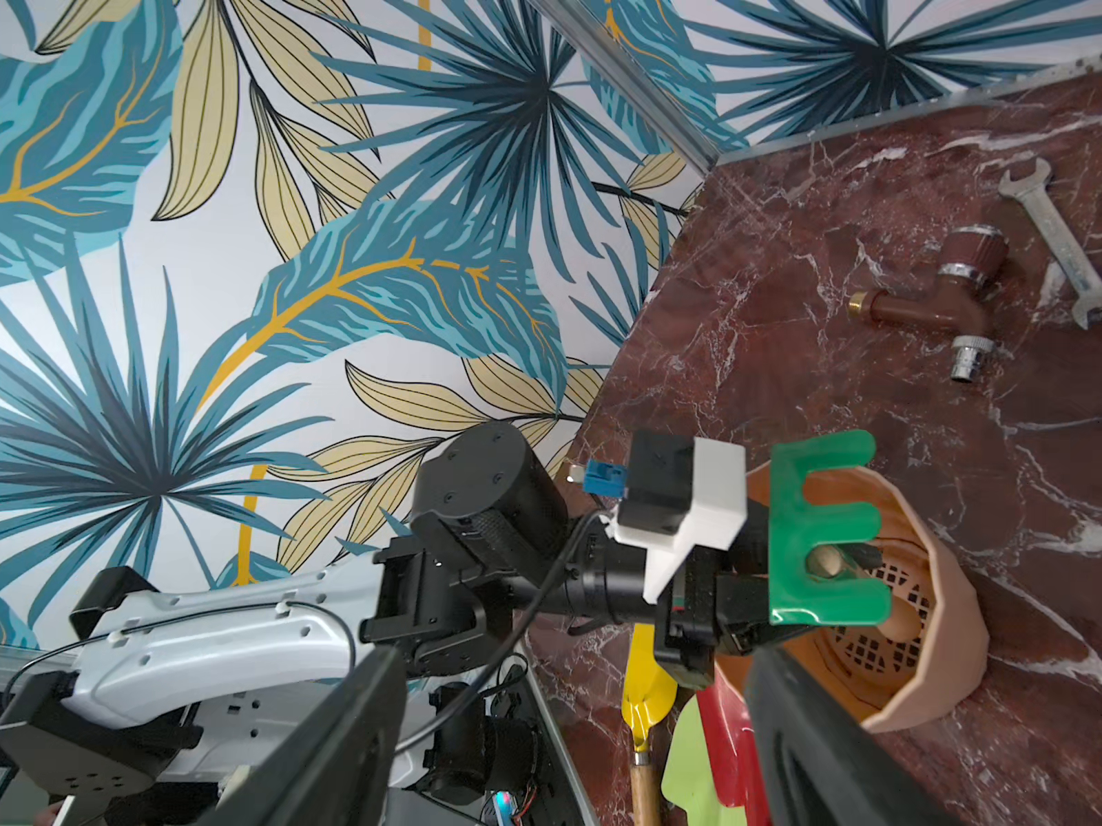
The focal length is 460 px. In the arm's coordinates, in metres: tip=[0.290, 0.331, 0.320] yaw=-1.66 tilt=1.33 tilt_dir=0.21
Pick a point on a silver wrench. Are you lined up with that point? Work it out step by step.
Silver wrench: pixel (1061, 250)
Where the gripper would land, going straight down: (1022, 785)
Error right in the image ≈ 0.164 m
Error up in the image ≈ 0.263 m
Image right, in the arm's axes = (cos(yaw), sin(yaw)) = (cos(-1.66), sin(-1.66)) = (-0.089, -0.996)
Image up, in the arm's axes = (-sin(yaw), cos(yaw)) = (0.996, -0.089)
Move = error right · image right + error up · image up = 0.164 · (-0.089, -0.996) + 0.263 · (0.996, -0.089) = (0.247, -0.187) m
Goal = tip + move = (0.290, 0.331) + (0.247, -0.187) = (0.537, 0.144) m
Distance to move = √(0.247² + (-0.187)²) = 0.310 m
Lined up (within 0.02 m)? 0.310 ≥ 0.02, so no
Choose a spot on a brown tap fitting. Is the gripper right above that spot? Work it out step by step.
Brown tap fitting: pixel (941, 307)
Where the gripper would land, going straight down: (1022, 785)
Error right in the image ≈ 0.094 m, after correcting for the viewing angle (in raw pixels, the point is left of the landing spot)
Error up in the image ≈ 0.259 m
Image right, in the arm's axes = (cos(yaw), sin(yaw)) = (cos(-1.66), sin(-1.66)) = (-0.089, -0.996)
Image up, in the arm's axes = (-sin(yaw), cos(yaw)) = (0.996, -0.089)
Move = error right · image right + error up · image up = 0.094 · (-0.089, -0.996) + 0.259 · (0.996, -0.089) = (0.250, -0.117) m
Goal = tip + move = (0.290, 0.331) + (0.250, -0.117) = (0.540, 0.214) m
Distance to move = √(0.250² + (-0.117)²) = 0.276 m
Lined up (within 0.02 m)? 0.276 ≥ 0.02, so no
